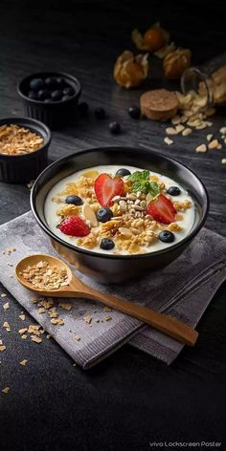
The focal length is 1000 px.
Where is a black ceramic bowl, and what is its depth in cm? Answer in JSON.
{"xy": [105, 261], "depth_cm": 80.0}
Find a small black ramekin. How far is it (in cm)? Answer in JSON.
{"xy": [53, 108], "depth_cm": 107.3}
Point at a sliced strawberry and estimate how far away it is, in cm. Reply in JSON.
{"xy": [107, 188], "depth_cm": 87.3}
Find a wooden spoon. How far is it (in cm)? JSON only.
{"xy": [107, 300], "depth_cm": 82.2}
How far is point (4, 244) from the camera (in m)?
0.89
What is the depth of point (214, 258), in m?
0.88
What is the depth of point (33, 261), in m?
0.86
